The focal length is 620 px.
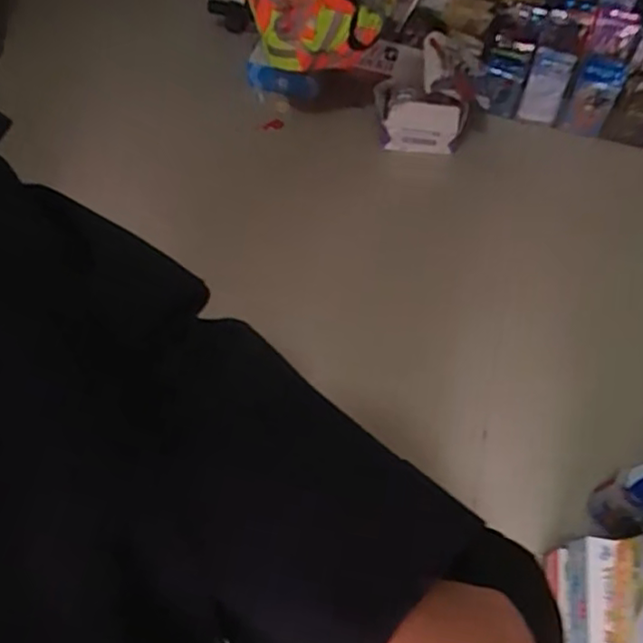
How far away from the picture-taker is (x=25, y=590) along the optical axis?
0.30 meters

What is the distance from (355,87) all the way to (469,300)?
2.118 ft

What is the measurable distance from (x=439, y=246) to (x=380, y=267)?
0.20 m

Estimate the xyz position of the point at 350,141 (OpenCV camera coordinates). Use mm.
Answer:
(58, -356, 1251)

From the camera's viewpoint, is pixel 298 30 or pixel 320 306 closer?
pixel 298 30

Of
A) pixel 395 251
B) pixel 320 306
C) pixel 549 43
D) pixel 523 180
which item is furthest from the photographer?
pixel 320 306

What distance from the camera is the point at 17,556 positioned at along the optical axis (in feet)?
0.99

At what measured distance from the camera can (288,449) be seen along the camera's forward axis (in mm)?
339

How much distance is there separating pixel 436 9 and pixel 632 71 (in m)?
0.34

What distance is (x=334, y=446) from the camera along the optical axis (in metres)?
0.34

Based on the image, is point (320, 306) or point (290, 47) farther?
point (320, 306)

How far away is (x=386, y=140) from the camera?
1109 mm

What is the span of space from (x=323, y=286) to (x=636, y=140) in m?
0.87

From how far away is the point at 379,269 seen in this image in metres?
1.58

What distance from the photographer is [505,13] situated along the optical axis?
1.04m

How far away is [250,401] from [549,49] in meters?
0.97

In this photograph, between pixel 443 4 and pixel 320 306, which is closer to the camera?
pixel 443 4

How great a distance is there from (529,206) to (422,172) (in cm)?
36.7

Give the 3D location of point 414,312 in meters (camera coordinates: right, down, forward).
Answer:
(0.244, -0.021, 1.627)

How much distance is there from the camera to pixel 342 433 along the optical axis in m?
0.34

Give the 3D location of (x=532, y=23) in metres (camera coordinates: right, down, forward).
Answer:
(0.351, -0.491, 1.042)

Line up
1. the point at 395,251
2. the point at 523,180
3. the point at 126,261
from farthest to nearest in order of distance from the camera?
the point at 395,251 → the point at 523,180 → the point at 126,261

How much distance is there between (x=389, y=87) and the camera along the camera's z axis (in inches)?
44.28
